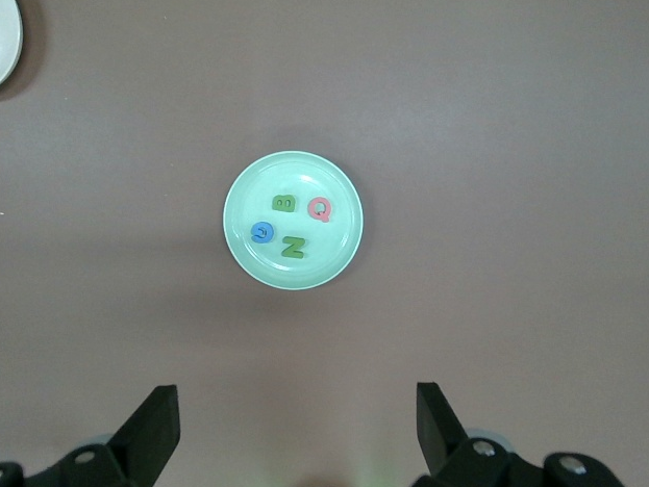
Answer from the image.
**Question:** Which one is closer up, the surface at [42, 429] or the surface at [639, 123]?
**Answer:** the surface at [639, 123]

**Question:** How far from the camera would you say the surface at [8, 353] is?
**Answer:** around 643 millimeters

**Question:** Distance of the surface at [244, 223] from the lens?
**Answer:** around 591 millimeters

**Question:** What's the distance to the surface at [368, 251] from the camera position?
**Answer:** around 602 millimeters

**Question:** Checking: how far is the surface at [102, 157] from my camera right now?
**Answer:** around 587 millimeters

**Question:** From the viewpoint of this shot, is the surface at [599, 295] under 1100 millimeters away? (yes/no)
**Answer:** yes

